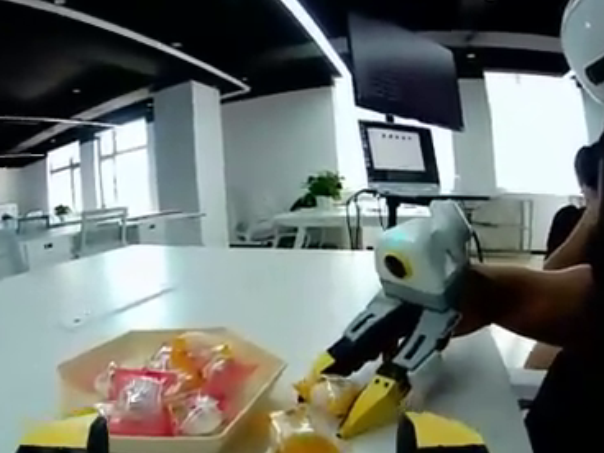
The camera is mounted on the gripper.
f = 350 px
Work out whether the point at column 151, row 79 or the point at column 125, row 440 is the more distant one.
The point at column 151, row 79.
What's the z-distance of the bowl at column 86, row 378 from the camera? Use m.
About 0.26 meters from the camera.
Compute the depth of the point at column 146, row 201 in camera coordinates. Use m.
About 4.96 meters.
